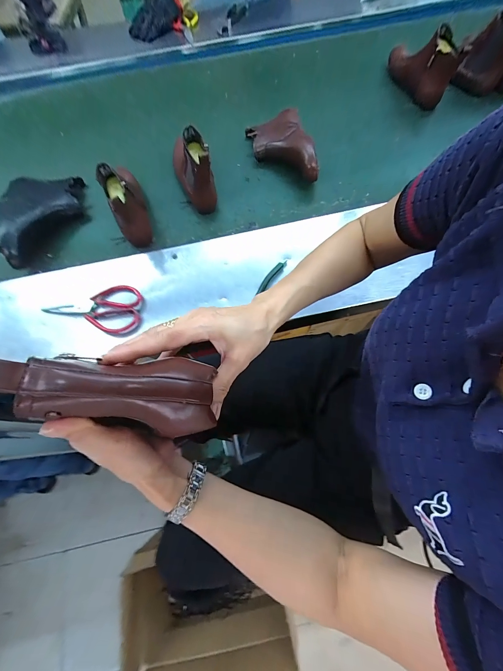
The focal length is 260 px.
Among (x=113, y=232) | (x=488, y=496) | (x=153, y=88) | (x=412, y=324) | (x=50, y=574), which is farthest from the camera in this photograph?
(x=50, y=574)

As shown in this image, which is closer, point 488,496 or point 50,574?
point 488,496

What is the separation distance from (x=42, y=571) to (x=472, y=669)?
1531mm

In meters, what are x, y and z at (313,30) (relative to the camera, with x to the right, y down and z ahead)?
(0.203, -1.005, 0.864)

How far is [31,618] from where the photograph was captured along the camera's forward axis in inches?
39.52

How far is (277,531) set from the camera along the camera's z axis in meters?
0.263

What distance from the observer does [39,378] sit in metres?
0.166

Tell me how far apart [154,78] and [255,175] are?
1.573 feet

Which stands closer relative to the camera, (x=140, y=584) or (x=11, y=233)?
(x=11, y=233)

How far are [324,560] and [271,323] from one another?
0.233m

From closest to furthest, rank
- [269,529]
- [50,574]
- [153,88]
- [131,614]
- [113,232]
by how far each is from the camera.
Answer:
1. [269,529]
2. [113,232]
3. [131,614]
4. [153,88]
5. [50,574]

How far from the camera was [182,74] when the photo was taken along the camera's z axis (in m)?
0.832

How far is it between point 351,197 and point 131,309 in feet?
1.921

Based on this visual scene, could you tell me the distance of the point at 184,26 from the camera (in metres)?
0.868

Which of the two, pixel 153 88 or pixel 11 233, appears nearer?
pixel 11 233

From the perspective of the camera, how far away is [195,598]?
15.16 inches

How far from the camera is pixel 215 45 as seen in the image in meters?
0.865

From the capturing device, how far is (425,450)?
203 millimetres

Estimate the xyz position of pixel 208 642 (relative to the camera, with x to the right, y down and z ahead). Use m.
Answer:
(-0.131, 0.924, 0.789)

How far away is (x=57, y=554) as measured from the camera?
1.076 m

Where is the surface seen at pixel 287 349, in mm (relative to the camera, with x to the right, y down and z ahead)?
(69, 28, 510)

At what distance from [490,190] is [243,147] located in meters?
0.728

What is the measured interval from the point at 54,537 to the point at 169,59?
1895 millimetres
